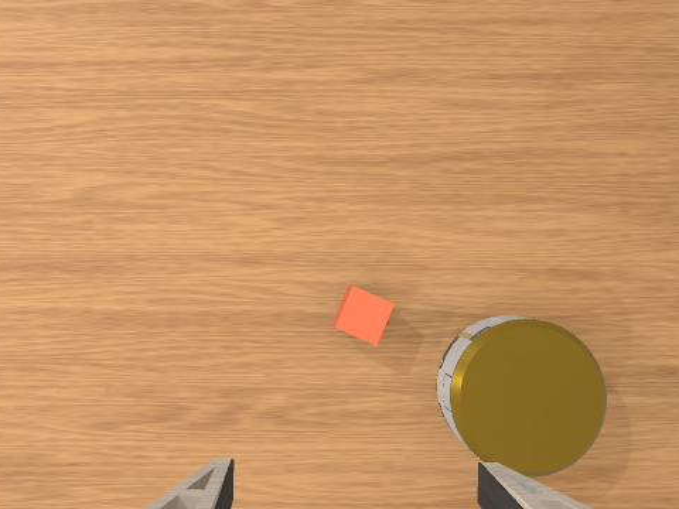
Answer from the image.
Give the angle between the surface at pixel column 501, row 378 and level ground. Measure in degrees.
0°
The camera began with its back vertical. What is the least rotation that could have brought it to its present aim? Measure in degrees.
84°
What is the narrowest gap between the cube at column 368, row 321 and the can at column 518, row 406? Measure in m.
0.043 m
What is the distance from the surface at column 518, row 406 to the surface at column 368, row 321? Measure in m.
0.091 m
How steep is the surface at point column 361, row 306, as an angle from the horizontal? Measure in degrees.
0°
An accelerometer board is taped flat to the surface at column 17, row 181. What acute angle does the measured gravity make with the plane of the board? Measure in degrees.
90°
